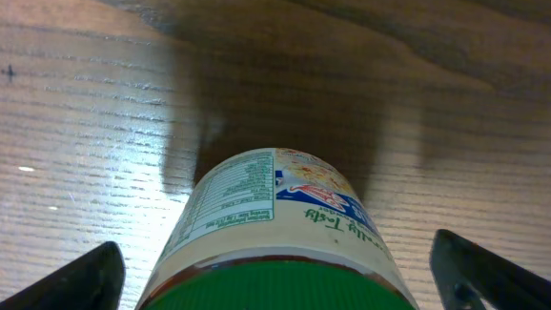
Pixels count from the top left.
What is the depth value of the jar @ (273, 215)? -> 2.8 in
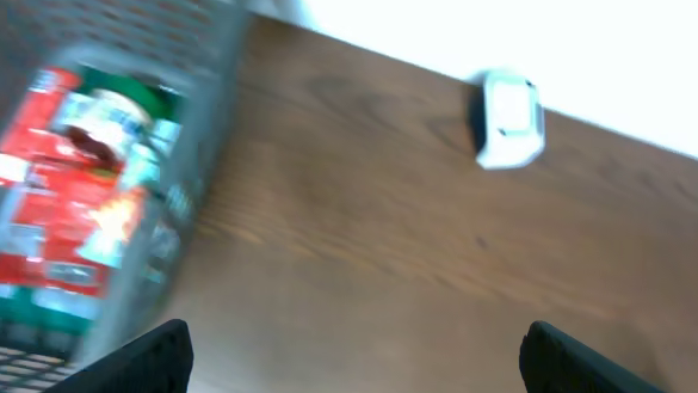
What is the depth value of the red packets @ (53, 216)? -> 15.8 in
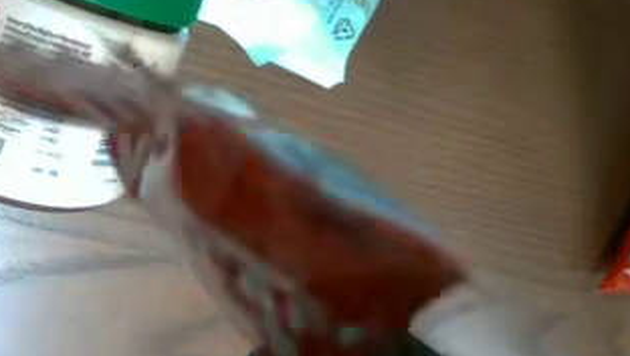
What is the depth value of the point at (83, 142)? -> 7.1 in
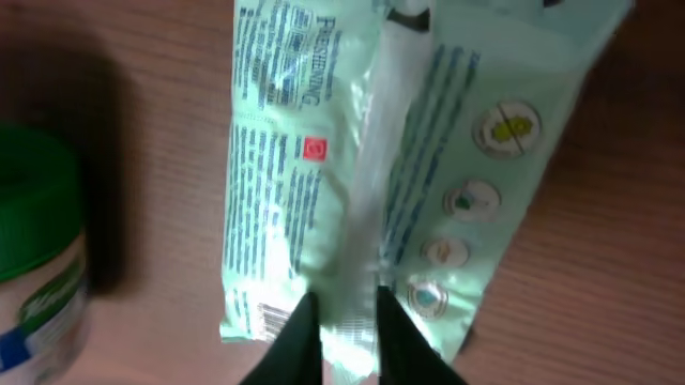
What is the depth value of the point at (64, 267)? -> 4.4 in
